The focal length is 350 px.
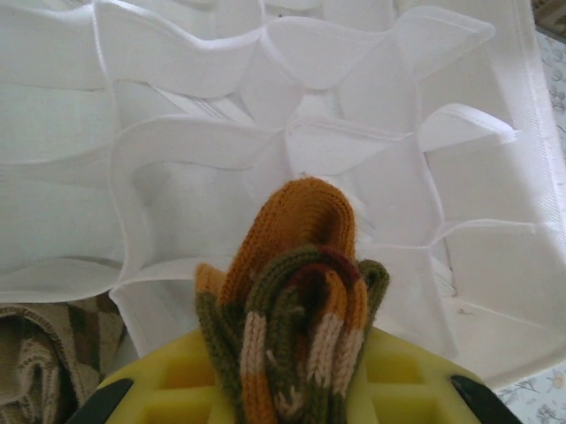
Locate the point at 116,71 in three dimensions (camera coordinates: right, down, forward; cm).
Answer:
(-9.3, -7.7, 18.8)

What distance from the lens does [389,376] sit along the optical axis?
6.5 cm

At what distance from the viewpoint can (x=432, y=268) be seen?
19.1cm

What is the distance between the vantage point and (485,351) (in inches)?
7.73

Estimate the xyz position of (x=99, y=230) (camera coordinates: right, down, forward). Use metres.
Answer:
(-0.113, 0.011, 0.208)

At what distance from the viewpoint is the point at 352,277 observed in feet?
0.23

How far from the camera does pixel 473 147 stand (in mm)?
205

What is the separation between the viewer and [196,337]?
0.08 m

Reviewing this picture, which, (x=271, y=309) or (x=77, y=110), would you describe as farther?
(x=77, y=110)

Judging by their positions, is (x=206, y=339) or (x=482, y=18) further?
(x=482, y=18)

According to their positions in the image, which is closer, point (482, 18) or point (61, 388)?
point (61, 388)

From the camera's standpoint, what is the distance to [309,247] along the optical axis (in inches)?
2.84

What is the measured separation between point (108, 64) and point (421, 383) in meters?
0.20

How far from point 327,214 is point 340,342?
0.103 feet

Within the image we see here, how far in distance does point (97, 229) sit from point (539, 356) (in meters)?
0.26

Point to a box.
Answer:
(186,146)

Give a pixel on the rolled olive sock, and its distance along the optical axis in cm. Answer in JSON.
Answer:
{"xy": [296, 300], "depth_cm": 7.1}

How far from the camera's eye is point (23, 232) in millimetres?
196

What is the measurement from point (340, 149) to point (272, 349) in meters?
0.14
